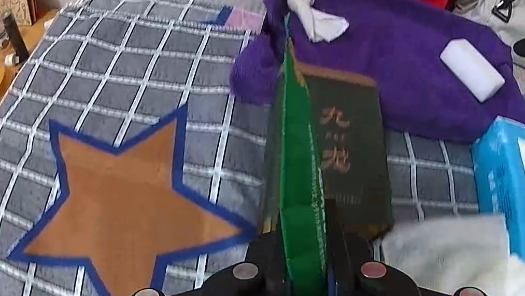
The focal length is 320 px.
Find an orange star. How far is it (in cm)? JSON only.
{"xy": [125, 215], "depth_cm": 19.5}
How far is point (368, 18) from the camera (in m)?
0.391
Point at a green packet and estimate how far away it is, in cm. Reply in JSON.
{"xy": [300, 175], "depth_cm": 8.1}
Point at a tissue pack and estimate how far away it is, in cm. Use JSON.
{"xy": [516, 173], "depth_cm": 23.5}
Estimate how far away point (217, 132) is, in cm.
25.0
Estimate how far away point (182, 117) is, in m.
0.253
